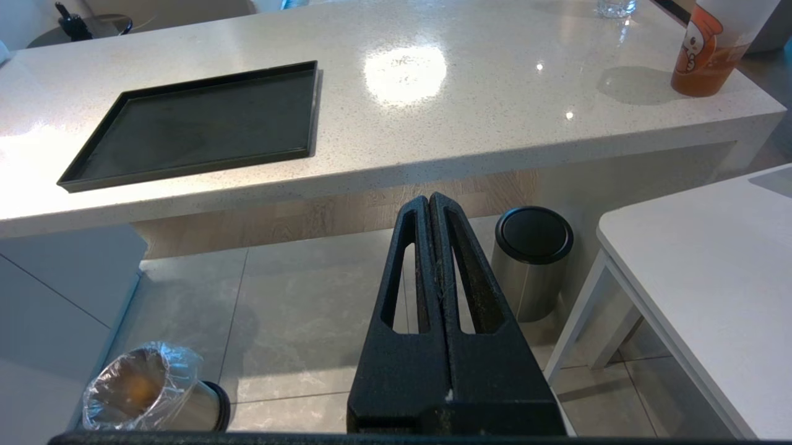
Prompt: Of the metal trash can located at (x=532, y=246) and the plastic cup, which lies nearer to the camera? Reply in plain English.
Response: Should be the plastic cup.

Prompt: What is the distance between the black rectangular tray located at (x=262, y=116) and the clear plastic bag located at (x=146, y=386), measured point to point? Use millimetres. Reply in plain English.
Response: Best guess: 843mm.

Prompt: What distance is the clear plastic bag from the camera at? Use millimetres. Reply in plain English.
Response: It's about 1023mm away.

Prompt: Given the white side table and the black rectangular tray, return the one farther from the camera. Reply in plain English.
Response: The black rectangular tray lies farther out.

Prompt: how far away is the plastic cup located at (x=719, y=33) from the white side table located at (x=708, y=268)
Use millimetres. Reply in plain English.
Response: About 283mm, straight-line.

